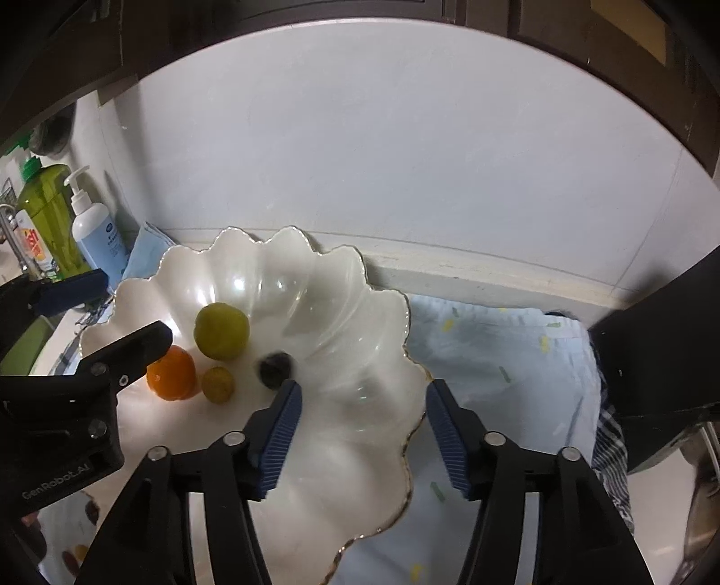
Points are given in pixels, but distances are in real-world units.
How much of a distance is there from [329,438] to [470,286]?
177 mm

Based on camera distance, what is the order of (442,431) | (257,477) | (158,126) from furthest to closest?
(158,126)
(442,431)
(257,477)

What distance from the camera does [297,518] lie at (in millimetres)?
124

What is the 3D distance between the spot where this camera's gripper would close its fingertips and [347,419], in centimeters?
5.6

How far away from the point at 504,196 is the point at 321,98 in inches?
6.12

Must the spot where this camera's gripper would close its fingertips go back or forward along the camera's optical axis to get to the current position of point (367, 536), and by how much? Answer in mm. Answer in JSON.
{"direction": "back", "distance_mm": 35}

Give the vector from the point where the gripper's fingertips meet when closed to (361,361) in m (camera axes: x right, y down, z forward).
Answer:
(-0.003, -0.001, 0.059)

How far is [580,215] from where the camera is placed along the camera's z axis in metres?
0.17

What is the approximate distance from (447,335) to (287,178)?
192 millimetres

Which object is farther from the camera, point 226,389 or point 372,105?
point 226,389

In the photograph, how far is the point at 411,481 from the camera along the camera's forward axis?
0.11m

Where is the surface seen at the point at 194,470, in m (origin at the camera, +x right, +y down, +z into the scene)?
(-0.051, 0.048, 0.062)

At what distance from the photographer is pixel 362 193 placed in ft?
0.69

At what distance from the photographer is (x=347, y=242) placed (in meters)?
0.24

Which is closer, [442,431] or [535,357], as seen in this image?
[442,431]

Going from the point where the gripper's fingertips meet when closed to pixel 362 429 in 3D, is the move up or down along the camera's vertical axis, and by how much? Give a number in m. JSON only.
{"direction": "down", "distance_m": 0.036}

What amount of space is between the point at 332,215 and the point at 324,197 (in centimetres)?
1.9

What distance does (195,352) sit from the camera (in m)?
0.22

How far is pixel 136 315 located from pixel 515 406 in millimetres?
342

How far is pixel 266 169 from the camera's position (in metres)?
0.20

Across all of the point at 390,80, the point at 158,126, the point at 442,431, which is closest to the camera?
the point at 442,431

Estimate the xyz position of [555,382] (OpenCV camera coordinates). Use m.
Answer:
(0.163, 0.062, 0.190)

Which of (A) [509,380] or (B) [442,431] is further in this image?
(A) [509,380]

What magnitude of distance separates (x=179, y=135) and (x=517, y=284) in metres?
0.35

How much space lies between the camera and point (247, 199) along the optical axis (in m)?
0.23

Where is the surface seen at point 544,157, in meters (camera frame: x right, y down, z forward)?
(0.134, -0.113, 0.150)

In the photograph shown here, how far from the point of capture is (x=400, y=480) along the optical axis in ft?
0.36
